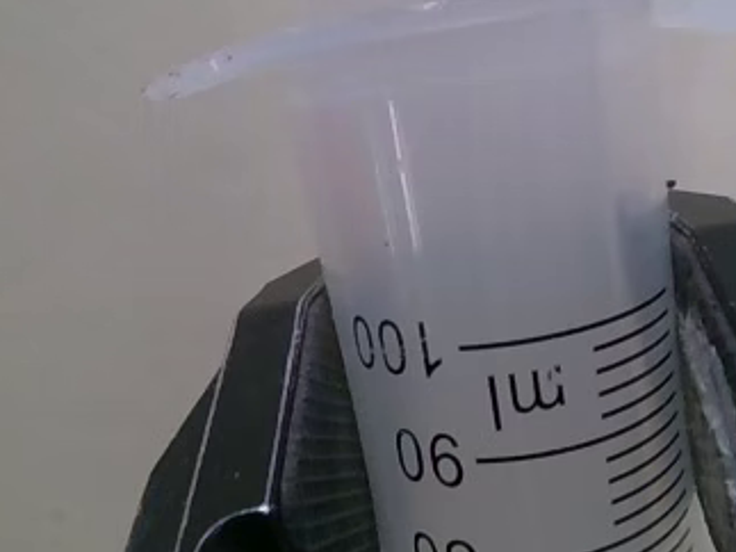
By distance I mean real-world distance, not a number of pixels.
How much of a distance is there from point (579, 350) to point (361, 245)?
2.1 centimetres

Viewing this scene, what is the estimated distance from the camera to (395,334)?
3.08 inches

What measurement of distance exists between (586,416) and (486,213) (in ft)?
0.06

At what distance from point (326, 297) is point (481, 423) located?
0.02 meters

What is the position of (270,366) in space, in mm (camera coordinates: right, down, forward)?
(-8, 7, 77)

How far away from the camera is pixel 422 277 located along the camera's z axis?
2.98 inches

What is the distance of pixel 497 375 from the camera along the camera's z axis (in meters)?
0.08

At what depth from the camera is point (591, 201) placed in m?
0.07

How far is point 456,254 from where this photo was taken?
0.07 m

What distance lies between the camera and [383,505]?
0.275ft

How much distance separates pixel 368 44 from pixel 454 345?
0.03m

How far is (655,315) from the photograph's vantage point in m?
0.08

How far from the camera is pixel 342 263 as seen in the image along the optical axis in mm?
79

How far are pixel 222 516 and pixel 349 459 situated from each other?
0.73 inches

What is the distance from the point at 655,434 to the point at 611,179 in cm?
2.4

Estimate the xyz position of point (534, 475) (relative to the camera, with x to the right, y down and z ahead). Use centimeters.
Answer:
(1.4, 1.7, 7.8)

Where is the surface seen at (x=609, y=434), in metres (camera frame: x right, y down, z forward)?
(0.021, 0.014, 0.078)

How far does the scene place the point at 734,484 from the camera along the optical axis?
0.226 ft
